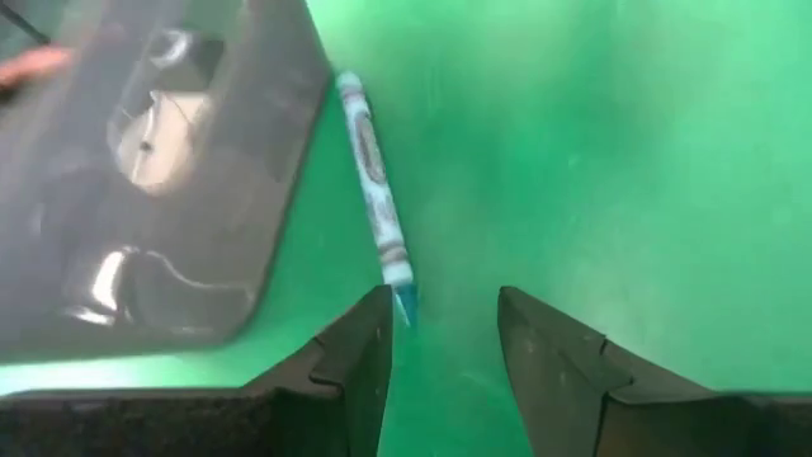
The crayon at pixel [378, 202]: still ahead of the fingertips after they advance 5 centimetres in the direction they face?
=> no
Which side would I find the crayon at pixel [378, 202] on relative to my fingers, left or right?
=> From what I can see, left.
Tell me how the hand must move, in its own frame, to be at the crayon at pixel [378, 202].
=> The gripper should go 2.0 centimetres left, 2.1 centimetres up and 2.5 centimetres forward.
